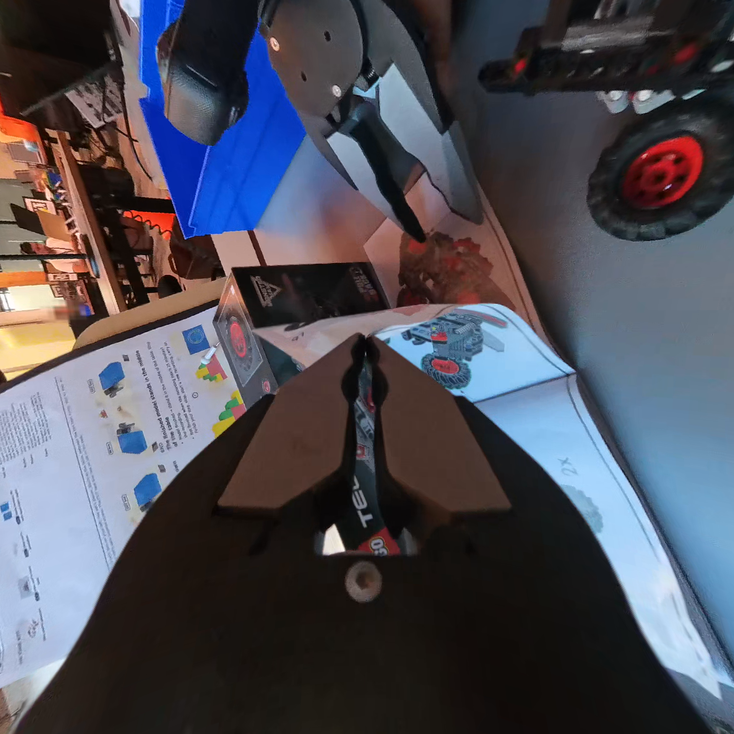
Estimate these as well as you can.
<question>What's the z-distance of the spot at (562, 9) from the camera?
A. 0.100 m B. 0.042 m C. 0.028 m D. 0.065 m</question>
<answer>A</answer>
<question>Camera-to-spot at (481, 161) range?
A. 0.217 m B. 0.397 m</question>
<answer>A</answer>
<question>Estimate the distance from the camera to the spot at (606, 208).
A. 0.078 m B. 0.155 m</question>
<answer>B</answer>
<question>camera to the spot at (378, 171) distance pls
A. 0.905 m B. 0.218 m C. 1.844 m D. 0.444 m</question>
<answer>B</answer>
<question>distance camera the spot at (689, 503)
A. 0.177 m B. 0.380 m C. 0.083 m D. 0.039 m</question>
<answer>A</answer>
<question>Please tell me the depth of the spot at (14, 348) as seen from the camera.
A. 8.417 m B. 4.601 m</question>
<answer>B</answer>
